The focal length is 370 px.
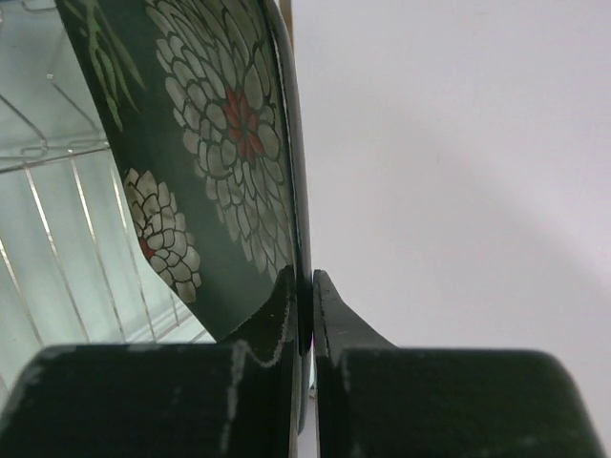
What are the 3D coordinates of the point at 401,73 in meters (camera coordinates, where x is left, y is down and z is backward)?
(-0.117, -0.191, -0.452)

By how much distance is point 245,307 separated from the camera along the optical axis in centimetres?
20.8

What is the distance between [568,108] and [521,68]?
6.4cm

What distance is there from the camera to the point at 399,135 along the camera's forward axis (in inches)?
19.19

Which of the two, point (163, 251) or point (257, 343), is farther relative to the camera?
point (163, 251)

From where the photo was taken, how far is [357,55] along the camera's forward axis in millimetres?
469

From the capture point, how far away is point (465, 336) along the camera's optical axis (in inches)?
22.71

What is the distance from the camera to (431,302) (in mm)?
581

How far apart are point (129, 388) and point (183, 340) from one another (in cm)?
44.5

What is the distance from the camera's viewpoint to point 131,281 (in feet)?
1.21

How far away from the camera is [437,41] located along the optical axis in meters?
0.42

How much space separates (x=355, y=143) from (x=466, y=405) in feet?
1.70

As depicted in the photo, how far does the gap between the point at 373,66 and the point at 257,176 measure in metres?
0.37

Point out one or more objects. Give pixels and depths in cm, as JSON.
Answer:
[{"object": "dark plate", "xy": [220, 143], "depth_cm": 17.6}]

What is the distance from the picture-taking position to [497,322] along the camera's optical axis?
53.8 centimetres

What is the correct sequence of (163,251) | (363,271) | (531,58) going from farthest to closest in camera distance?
(363,271)
(531,58)
(163,251)

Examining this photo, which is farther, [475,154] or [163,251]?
[475,154]

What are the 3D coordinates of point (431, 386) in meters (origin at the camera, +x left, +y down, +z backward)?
(-0.010, 0.013, -0.031)
